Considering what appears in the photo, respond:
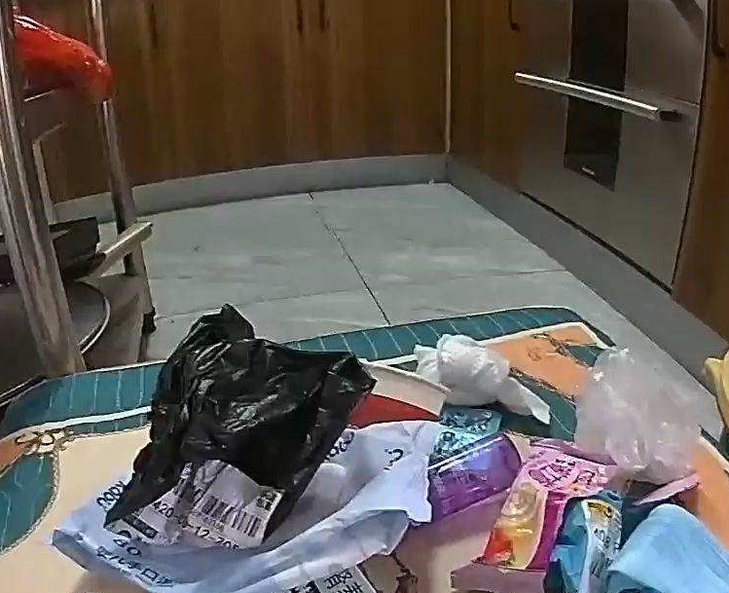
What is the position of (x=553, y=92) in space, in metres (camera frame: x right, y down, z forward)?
(0.394, -0.453, 1.193)

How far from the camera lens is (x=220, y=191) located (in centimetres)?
172.9

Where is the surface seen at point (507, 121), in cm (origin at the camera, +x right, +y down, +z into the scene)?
(34.8, -44.7, 142.4)

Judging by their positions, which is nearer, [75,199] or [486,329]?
[486,329]

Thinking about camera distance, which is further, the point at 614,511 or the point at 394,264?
the point at 394,264

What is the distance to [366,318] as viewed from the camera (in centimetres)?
104.2

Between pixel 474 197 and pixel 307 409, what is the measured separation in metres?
1.53

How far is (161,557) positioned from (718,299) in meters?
0.84

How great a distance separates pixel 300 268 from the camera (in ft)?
4.16

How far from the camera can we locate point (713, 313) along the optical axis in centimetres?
80.3

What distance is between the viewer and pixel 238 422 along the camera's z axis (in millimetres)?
246

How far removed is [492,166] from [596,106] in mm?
518

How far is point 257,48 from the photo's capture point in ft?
5.20

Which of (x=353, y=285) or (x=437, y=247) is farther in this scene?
(x=437, y=247)

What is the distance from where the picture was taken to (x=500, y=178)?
1520mm

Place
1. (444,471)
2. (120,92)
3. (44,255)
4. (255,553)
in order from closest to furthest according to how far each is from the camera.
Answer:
(255,553)
(444,471)
(44,255)
(120,92)

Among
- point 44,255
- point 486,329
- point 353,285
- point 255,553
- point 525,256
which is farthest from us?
point 525,256

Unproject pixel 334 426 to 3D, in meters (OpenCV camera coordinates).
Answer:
(-0.013, 0.055, 0.252)

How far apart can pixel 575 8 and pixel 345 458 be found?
109.7cm

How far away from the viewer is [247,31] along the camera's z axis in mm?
1561

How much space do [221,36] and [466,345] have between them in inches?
57.30

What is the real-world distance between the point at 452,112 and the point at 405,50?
0.778 feet

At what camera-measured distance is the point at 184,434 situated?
236 millimetres
